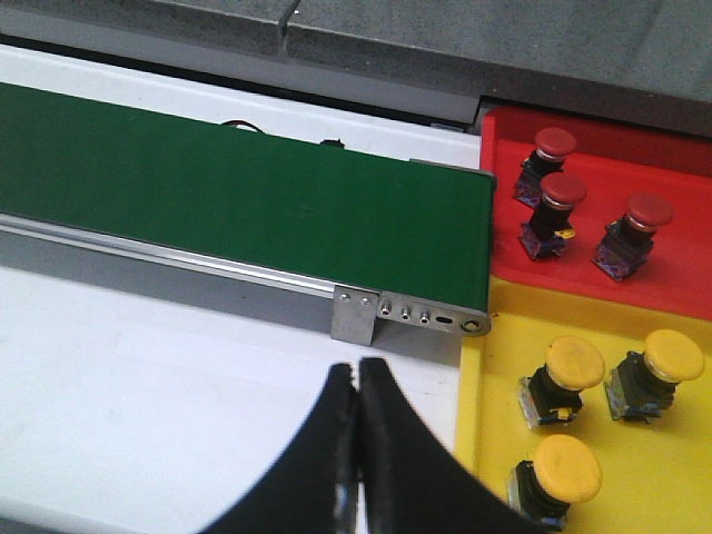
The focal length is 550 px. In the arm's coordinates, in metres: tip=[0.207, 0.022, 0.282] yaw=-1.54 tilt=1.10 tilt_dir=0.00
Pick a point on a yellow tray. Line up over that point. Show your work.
Yellow tray: pixel (656, 464)
Going straight down, the gripper lands: below the picture
Error right in the picture: about 0.224 m
Error up in the picture: about 0.101 m
Picture right, in the arm's axes = (cos(yaw), sin(yaw)) = (cos(-1.54), sin(-1.54)) = (0.031, -1.000)
Picture up, in the arm's axes = (-sin(yaw), cos(yaw)) = (1.000, 0.031)
Move = error right * picture right + error up * picture up = 0.224 * (0.031, -1.000) + 0.101 * (1.000, 0.031) = (0.108, -0.221) m
Goal = tip + move = (0.207, 0.022) + (0.108, -0.221) = (0.315, -0.199) m
Length of the move = sqrt(0.108^2 + (-0.221)^2) = 0.246 m
Lined up before the move (within 0.02 m)? 0.246 >= 0.02, so no
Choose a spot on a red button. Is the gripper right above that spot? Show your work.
Red button: pixel (554, 141)
Going straight down, the gripper lands: below the picture
Error right in the picture: about 0.190 m
Error up in the picture: about 0.362 m
Picture right, in the arm's axes = (cos(yaw), sin(yaw)) = (cos(-1.54), sin(-1.54)) = (0.031, -1.000)
Picture up, in the arm's axes = (-sin(yaw), cos(yaw)) = (1.000, 0.031)
Move = error right * picture right + error up * picture up = 0.190 * (0.031, -1.000) + 0.362 * (1.000, 0.031) = (0.368, -0.179) m
Goal = tip + move = (0.207, 0.022) + (0.368, -0.179) = (0.575, -0.157) m
Length of the move = sqrt(0.368^2 + (-0.179)^2) = 0.409 m
Lined up (within 0.02 m)? 0.409 >= 0.02, so no
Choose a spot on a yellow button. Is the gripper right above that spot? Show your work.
Yellow button: pixel (567, 470)
Going straight down, the gripper lands: below the picture
Error right in the picture: about 0.125 m
Error up in the picture: about 0.065 m
Picture right, in the arm's axes = (cos(yaw), sin(yaw)) = (cos(-1.54), sin(-1.54)) = (0.031, -1.000)
Picture up, in the arm's axes = (-sin(yaw), cos(yaw)) = (1.000, 0.031)
Move = error right * picture right + error up * picture up = 0.125 * (0.031, -1.000) + 0.065 * (1.000, 0.031) = (0.069, -0.123) m
Goal = tip + move = (0.207, 0.022) + (0.069, -0.123) = (0.276, -0.101) m
Length of the move = sqrt(0.069^2 + (-0.123)^2) = 0.141 m
Lined up (within 0.02 m)? 0.141 >= 0.02, so no
